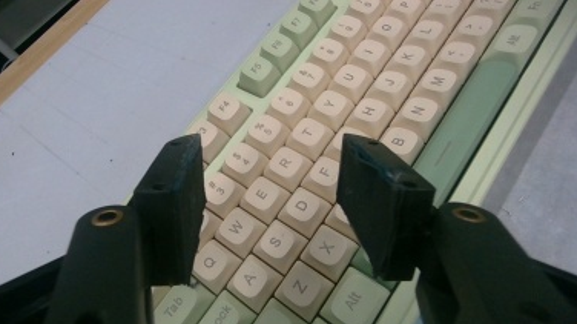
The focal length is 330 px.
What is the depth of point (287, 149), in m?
0.158
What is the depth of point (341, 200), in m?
0.109
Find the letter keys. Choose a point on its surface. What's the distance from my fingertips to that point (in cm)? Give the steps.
Where the fingertips would meet: pixel (269, 168), depth ≈ 10.8 cm
Letter keys: pixel (290, 163), depth ≈ 15.5 cm
Ahead = object depth − fingertip depth = 15.5 − 10.8 = 4.7 cm
Right of the fingertips ≈ 1.2 cm
Down from the fingertips ≈ -0.4 cm
Total distance = √(ahead² + right² + down²) = √(4.7² + 1.2² + (-0.4)²) = 4.9 cm
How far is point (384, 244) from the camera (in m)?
0.082
